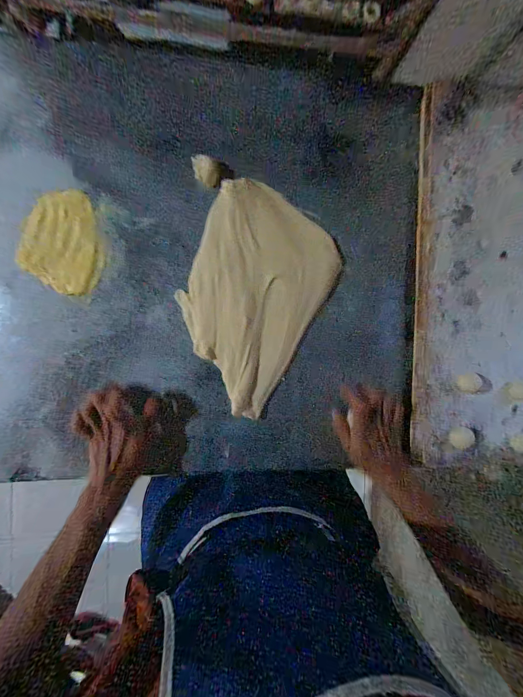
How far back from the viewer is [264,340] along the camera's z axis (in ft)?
1.42

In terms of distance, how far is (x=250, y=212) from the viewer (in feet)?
1.43

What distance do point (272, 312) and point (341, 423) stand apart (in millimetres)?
202

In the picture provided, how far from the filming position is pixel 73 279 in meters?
0.40

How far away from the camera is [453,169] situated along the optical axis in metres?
0.47

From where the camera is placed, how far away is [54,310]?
1.309 feet

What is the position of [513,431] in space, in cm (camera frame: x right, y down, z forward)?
(41.8, 13.8, 47.5)

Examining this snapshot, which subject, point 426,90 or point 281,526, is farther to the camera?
point 426,90

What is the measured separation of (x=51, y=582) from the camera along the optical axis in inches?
12.42

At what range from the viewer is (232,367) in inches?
16.63

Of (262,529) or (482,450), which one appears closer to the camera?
(262,529)

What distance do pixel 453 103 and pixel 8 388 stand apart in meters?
0.82

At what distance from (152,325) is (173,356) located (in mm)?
55

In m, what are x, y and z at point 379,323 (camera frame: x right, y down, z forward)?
(0.190, -0.040, 0.462)

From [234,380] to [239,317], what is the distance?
9.4 cm

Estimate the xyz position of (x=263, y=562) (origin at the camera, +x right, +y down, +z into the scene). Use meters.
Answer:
(0.002, 0.279, 0.374)

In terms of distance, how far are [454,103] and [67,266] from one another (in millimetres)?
660

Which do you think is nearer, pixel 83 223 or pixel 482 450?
pixel 83 223

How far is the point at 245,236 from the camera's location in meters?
0.43

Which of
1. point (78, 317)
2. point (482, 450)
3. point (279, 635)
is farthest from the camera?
point (482, 450)

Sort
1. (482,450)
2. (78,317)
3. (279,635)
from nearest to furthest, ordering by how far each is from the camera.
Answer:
(279,635), (78,317), (482,450)

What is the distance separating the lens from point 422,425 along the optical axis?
463 mm

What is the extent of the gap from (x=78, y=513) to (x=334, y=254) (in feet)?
1.63
